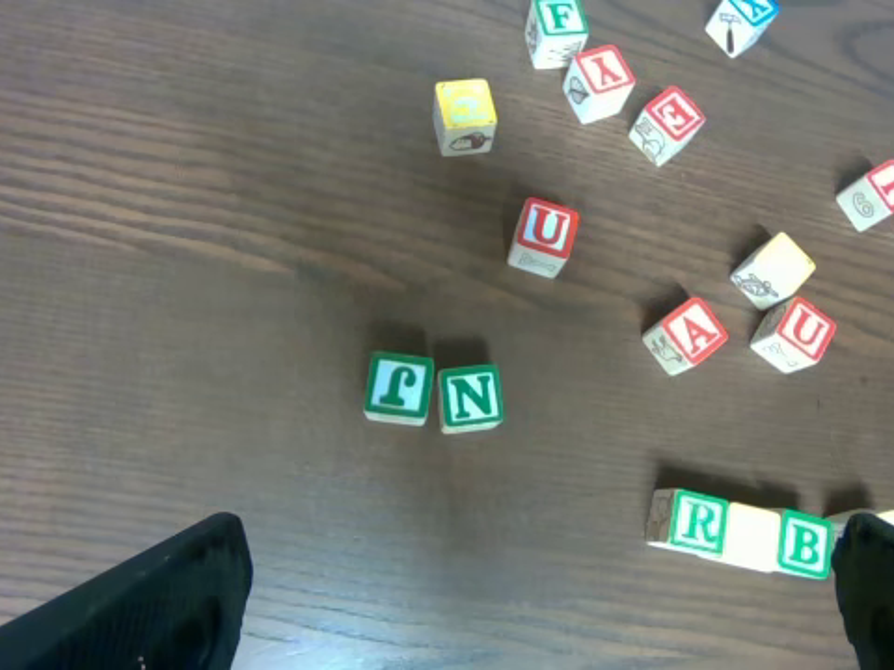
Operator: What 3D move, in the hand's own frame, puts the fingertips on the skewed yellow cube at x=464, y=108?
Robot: You'd move 4.0 centimetres to the left, 3.7 centimetres up and 28.9 centimetres forward.
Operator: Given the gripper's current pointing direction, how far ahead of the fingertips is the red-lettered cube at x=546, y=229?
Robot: Close to 25.1 centimetres.
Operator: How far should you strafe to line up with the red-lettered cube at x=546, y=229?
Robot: My estimate is 0.6 centimetres to the right.
